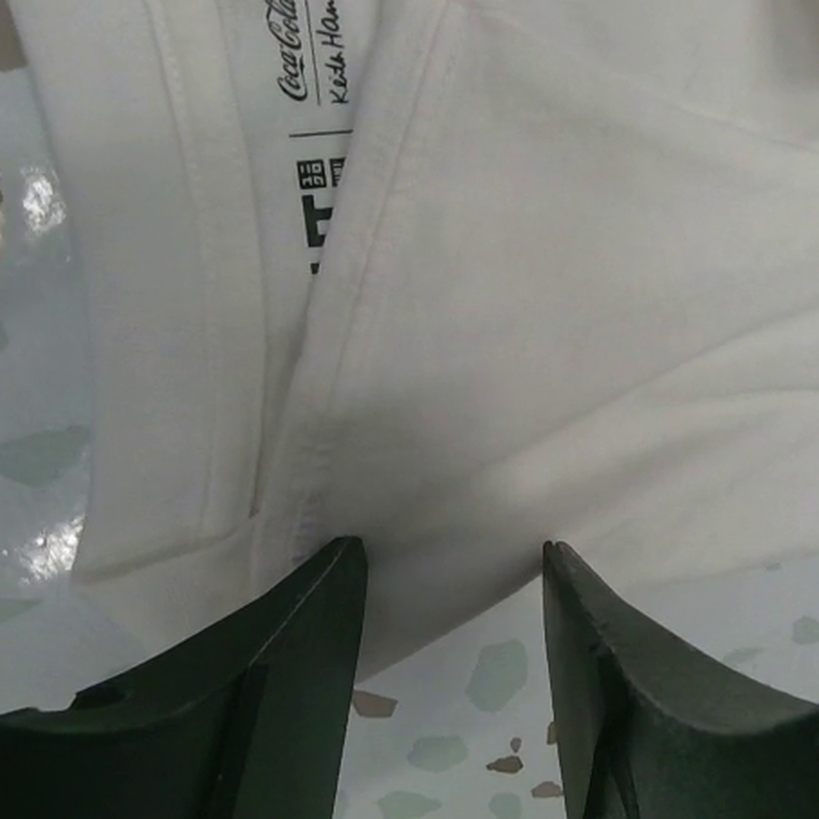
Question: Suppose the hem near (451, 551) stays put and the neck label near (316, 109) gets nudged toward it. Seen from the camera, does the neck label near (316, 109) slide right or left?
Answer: Right

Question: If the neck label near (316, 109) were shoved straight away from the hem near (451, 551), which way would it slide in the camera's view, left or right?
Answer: Left

